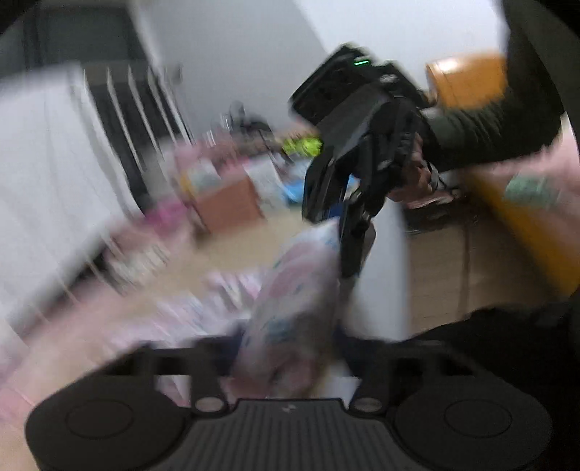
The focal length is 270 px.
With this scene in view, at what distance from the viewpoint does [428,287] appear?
1178mm

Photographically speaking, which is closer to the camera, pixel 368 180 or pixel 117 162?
pixel 368 180

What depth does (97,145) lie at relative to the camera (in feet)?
2.29

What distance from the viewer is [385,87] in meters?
0.17

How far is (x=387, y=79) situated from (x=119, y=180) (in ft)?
2.95

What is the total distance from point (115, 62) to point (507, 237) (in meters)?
2.32

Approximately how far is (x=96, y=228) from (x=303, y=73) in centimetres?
104.1

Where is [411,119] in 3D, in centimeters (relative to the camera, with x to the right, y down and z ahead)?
(7.9, -9.3, 14.2)

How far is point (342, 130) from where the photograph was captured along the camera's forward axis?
7.75 inches

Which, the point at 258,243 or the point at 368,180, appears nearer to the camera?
the point at 368,180

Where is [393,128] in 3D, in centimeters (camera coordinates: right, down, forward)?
(6.7, -8.7, 14.9)

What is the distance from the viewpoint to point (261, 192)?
63.7cm

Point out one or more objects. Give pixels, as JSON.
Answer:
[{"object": "garment", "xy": [290, 290]}]

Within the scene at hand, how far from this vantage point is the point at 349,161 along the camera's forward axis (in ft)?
0.63

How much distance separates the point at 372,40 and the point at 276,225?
1417mm

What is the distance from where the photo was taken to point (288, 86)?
3.401ft

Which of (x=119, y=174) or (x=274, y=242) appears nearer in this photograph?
(x=274, y=242)

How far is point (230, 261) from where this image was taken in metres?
0.48
